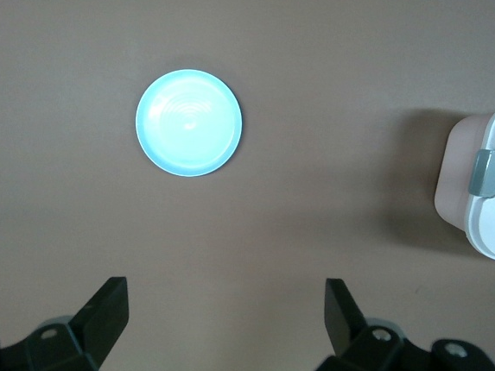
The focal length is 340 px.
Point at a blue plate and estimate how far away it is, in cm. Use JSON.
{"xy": [189, 119], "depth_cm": 59.2}
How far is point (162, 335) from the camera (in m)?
0.646
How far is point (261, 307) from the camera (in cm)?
63.9
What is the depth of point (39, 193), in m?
0.614
